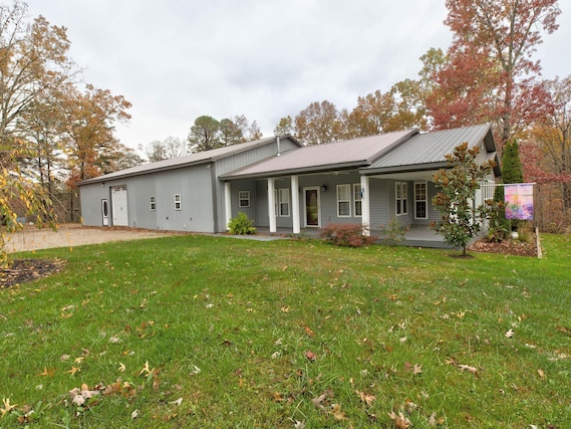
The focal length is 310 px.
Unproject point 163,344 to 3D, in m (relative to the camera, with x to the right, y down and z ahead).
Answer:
(-1.24, 1.31, 3.11)

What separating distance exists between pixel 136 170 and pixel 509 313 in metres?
21.3

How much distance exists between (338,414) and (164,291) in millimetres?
3587

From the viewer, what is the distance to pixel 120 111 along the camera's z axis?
29345 millimetres

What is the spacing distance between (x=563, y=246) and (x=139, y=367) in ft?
41.5

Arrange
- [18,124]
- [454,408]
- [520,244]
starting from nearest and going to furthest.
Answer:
1. [454,408]
2. [520,244]
3. [18,124]

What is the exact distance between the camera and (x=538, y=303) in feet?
13.7

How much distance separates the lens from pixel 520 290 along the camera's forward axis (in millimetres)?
4766

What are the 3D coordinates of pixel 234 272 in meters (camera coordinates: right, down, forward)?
(-0.98, 1.11, 5.90)

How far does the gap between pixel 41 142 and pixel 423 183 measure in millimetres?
14660

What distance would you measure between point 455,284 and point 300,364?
3.49 meters

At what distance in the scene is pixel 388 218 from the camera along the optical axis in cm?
1308

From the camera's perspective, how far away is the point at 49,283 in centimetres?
555

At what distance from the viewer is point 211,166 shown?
1468 centimetres

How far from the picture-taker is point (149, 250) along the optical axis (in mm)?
9075

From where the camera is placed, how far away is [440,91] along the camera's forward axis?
19599 mm

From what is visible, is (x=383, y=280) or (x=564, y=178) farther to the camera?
(x=564, y=178)

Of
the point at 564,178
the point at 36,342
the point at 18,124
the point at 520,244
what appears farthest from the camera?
the point at 18,124

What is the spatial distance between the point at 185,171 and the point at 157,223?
416 cm

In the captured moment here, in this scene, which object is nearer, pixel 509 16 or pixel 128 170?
pixel 509 16

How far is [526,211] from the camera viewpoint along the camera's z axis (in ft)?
31.7

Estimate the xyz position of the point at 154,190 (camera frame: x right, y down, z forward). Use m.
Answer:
(-7.74, -1.42, 18.04)
